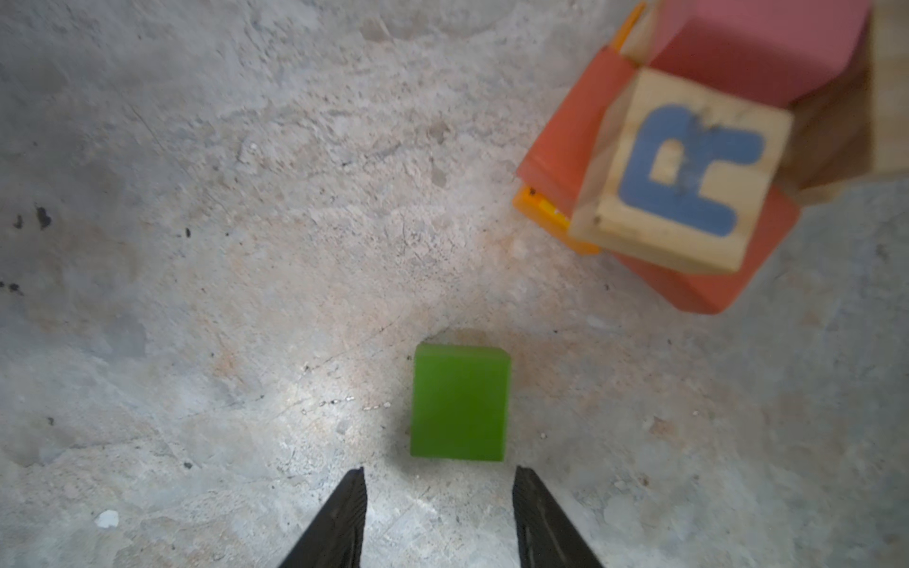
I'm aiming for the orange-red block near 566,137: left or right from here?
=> right
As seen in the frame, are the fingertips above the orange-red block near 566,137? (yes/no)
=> no
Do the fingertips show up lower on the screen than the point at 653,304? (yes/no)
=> yes
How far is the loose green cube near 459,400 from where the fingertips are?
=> 25 millimetres
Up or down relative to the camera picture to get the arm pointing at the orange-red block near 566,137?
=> up
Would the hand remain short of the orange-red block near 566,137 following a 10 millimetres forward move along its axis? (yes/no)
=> yes
